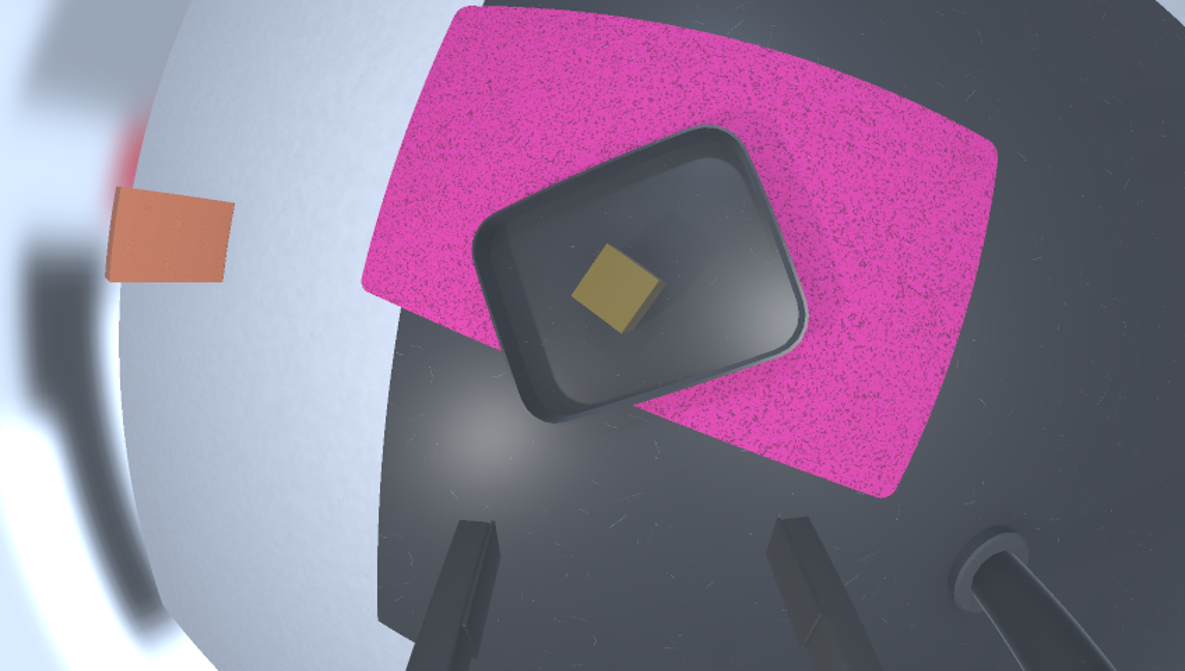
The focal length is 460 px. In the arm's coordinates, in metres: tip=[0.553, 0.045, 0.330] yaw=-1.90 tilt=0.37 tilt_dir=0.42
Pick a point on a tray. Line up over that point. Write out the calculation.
Tray: pixel (671, 229)
Where the gripper would land: (694, 384)
Offset right in the image ≈ -0.022 m
Offset up in the image ≈ 0.116 m
Image right, in the arm's axes = (cos(yaw), sin(yaw)) = (cos(-1.90), sin(-1.90)) = (-0.323, -0.946)
Image up, in the arm's axes = (-sin(yaw), cos(yaw)) = (0.946, -0.323)
Move = offset right * image right + offset up * image up = -0.022 * (-0.323, -0.946) + 0.116 * (0.946, -0.323) = (0.117, -0.017) m
Goal = tip + move = (0.553, 0.045) + (0.117, -0.017) = (0.670, 0.028) m
Distance to move = sqrt(0.117^2 + (-0.017)^2) = 0.118 m
Lined up to begin with (within 0.02 m)? 0.118 >= 0.02, so no
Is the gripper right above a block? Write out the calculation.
Block: pixel (618, 290)
Where the gripper would land: (694, 384)
Offset right in the image ≈ -0.055 m
Offset up in the image ≈ 0.067 m
Image right, in the arm's axes = (cos(yaw), sin(yaw)) = (cos(-1.90), sin(-1.90)) = (-0.323, -0.946)
Image up, in the arm's axes = (-sin(yaw), cos(yaw)) = (0.946, -0.323)
Move = offset right * image right + offset up * image up = -0.055 * (-0.323, -0.946) + 0.067 * (0.946, -0.323) = (0.081, 0.030) m
Goal = tip + move = (0.553, 0.045) + (0.081, 0.030) = (0.634, 0.075) m
Distance to move = sqrt(0.081^2 + 0.030^2) = 0.086 m
Lined up (within 0.02 m)? 0.086 >= 0.02, so no
